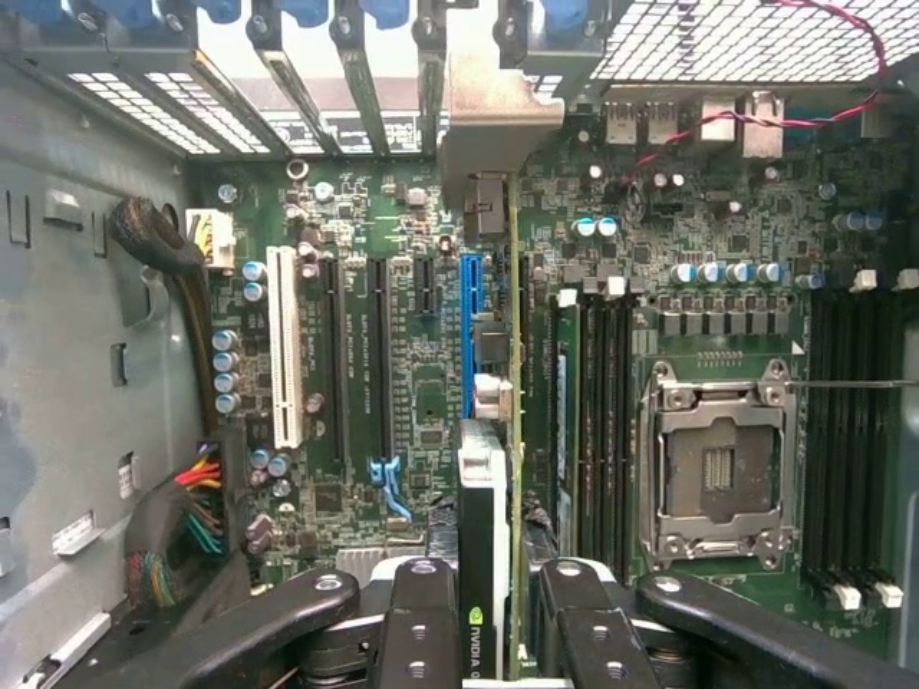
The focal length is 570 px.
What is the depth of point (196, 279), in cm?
23.4
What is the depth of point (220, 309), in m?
0.248
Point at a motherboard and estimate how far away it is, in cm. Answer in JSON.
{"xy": [687, 280], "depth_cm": 25.0}
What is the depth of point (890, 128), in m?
0.236
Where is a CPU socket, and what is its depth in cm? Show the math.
Pixel: (715, 441)
Edges: (715, 557), (717, 381)
Span in the image = √((717 − 715)² + (557 − 381)²) = 176 px
Actual span ≈ 8.4 cm
Distance from the camera = focal length × actual span ÷ span in the image = 570 × 8.4 ÷ 176 = 27.2 cm
